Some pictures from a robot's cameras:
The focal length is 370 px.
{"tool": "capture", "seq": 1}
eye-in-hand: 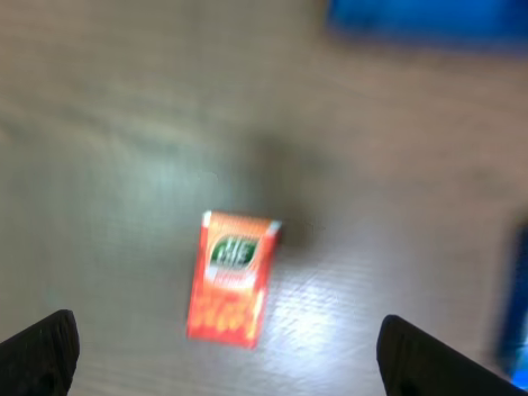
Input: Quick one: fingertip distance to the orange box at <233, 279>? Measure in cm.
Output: 8.8 cm
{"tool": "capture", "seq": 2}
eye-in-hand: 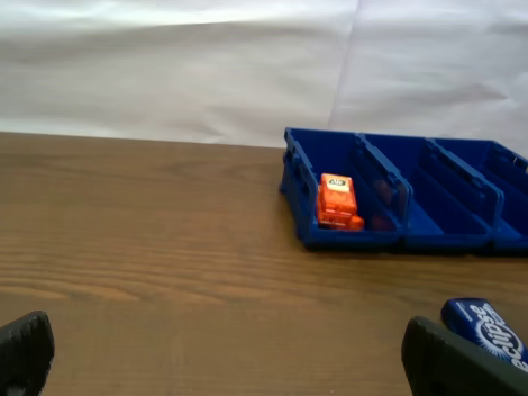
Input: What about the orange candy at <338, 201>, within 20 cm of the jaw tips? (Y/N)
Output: N
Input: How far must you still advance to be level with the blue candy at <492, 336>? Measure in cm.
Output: 14.9 cm
